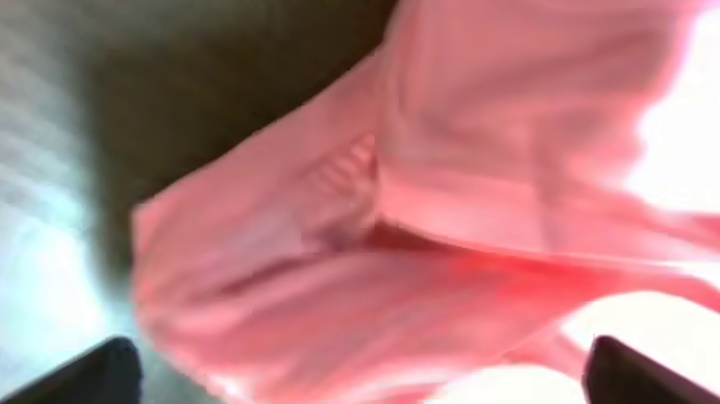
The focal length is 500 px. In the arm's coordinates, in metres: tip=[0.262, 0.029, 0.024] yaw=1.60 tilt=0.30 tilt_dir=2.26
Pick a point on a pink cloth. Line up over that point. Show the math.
Pink cloth: at (580, 124)
Spot straight below the gripper: (335, 324)
Offset right in the image ≈ 0.053 m
Offset up in the image ≈ 0.042 m
Image right, in the arm's axes = (cos(yaw), sin(yaw)) = (cos(1.60), sin(1.60)) = (-0.029, 1.000)
Image up, in the arm's axes = (-sin(yaw), cos(yaw)) = (-1.000, -0.029)
Move = offset right × image right + offset up × image up = 0.053 × (-0.029, 1.000) + 0.042 × (-1.000, -0.029) = (-0.044, 0.052) m
Target = tip + move = (0.262, 0.029) + (-0.044, 0.052) = (0.218, 0.081) m
Distance to move = √((-0.044)² + 0.052²) = 0.068 m
Lined up already (within 0.02 m)? 0.068 ≥ 0.02, so no
